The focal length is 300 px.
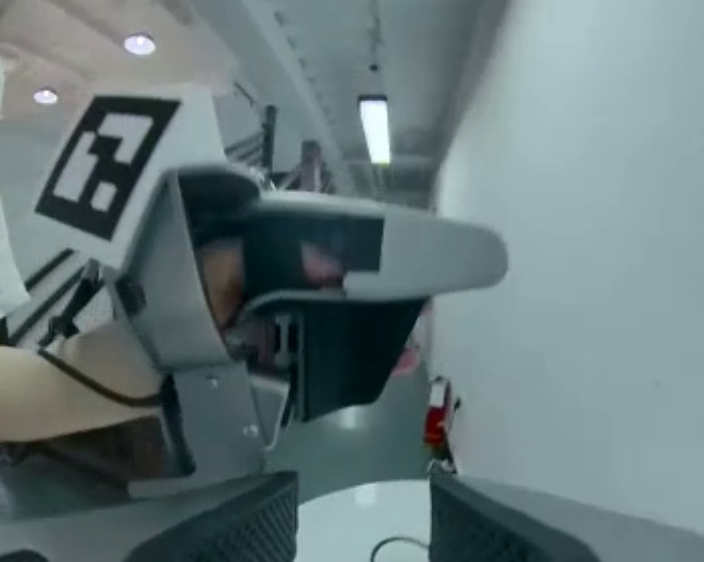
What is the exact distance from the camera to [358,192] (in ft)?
14.59

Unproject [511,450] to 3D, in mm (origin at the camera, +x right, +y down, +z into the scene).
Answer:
(531, 549, 841)

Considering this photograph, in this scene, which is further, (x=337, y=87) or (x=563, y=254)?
(x=337, y=87)

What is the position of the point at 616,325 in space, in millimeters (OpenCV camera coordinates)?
(482, 67, 448)

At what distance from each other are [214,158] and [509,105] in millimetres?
1289

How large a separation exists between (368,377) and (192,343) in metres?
0.09

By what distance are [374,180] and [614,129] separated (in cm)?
381.7

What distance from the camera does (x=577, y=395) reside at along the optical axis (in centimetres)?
54.0

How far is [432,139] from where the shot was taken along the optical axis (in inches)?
124.81

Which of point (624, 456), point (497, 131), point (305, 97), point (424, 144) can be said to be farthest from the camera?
point (424, 144)

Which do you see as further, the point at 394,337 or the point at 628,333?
the point at 628,333

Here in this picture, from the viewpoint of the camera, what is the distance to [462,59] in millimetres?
1798

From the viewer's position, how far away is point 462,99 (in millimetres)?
1870

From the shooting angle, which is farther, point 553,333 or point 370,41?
point 370,41

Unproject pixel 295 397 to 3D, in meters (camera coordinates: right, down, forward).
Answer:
(-0.029, 0.059, 0.146)

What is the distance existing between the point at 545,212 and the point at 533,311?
29.0 cm

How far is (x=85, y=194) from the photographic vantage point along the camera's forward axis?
10.6 centimetres

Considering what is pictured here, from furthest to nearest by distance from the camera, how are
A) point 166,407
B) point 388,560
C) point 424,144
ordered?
point 424,144 → point 388,560 → point 166,407

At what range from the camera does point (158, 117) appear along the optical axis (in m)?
0.11

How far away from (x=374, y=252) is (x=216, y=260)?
0.06 m

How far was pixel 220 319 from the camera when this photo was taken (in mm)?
121

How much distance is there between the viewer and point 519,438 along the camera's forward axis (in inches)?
31.41

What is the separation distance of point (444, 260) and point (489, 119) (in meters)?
1.54
